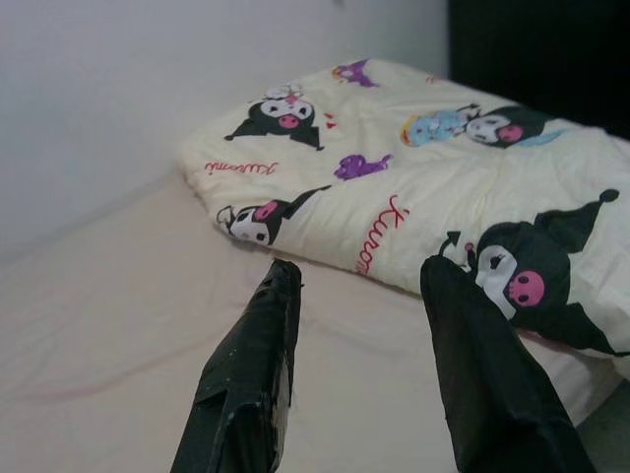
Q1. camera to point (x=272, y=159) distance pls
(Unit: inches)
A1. 32.9 inches

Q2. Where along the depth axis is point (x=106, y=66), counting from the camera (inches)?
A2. 32.3 inches

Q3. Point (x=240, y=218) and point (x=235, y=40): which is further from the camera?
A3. point (x=235, y=40)

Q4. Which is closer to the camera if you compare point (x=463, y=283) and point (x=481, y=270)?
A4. point (x=463, y=283)

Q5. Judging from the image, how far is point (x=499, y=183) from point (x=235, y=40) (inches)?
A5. 27.1 inches

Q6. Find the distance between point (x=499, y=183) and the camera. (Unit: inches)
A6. 20.9 inches

